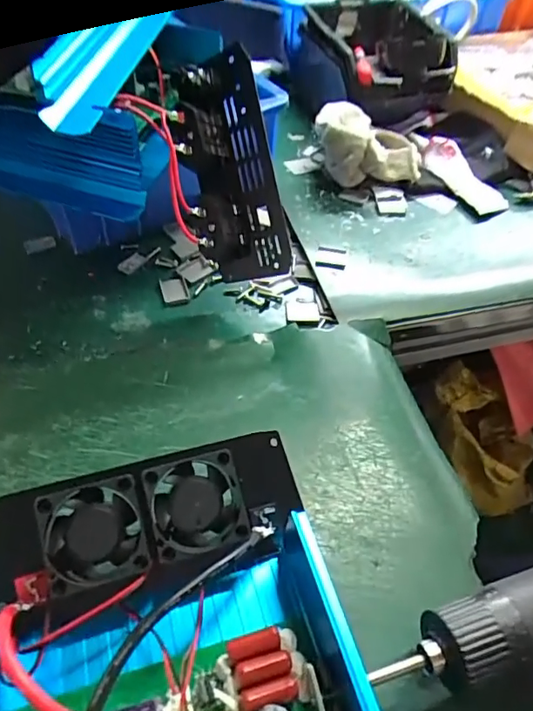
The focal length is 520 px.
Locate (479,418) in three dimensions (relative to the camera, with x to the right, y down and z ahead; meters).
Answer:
(0.417, 0.124, 1.025)

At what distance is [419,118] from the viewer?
502 mm

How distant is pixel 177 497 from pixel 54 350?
157 mm

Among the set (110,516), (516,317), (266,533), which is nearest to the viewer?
(110,516)

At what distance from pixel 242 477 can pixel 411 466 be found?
104 mm

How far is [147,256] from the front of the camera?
39.1 cm

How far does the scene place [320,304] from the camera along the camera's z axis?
37.0 cm

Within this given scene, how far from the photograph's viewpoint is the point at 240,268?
1.136 ft

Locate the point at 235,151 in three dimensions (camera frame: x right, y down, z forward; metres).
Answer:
(-0.020, -0.129, 0.331)

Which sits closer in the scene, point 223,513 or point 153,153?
point 223,513

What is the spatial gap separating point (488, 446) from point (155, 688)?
3.056ft

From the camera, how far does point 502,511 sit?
105.4 cm

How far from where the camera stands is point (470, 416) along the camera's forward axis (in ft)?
3.355

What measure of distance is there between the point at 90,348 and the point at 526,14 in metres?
0.653

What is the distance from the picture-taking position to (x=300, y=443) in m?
0.302

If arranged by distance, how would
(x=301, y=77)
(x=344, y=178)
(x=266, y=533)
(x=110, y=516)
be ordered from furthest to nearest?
(x=301, y=77)
(x=344, y=178)
(x=266, y=533)
(x=110, y=516)

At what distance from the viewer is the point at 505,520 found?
108.5 cm

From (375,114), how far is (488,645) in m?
0.426

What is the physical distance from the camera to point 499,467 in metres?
0.939

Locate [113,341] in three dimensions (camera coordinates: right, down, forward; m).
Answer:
(-0.099, -0.009, 0.339)

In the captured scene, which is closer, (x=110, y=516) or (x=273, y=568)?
(x=110, y=516)

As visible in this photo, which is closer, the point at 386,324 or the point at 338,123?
the point at 386,324

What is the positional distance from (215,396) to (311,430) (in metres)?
0.061
